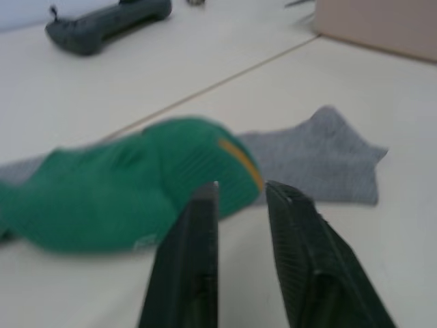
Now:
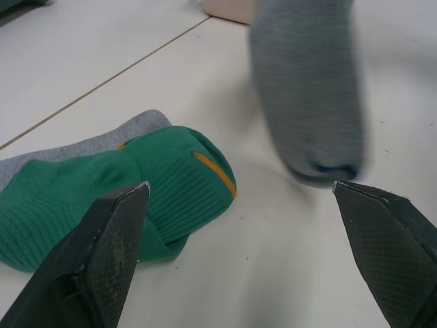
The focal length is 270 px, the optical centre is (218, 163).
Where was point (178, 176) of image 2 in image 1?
moved
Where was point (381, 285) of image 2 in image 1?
on the gripper
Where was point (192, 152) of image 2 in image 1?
moved
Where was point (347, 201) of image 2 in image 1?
on the gripper
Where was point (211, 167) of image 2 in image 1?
moved
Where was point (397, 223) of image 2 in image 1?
on the gripper
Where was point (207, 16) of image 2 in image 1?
[316, 35]
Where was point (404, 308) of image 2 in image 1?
on the gripper
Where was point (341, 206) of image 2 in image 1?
on the gripper
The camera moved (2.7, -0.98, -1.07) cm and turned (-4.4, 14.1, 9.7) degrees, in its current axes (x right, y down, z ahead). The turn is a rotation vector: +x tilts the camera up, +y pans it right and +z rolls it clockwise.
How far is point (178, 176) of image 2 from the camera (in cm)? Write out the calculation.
Same point in image 1: it moved, so can't triangulate
Depth ≈ 17.8 cm
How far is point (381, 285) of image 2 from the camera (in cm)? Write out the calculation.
Same point in image 1: it moves with the camera, so can't triangulate
Depth ≈ 7.4 cm
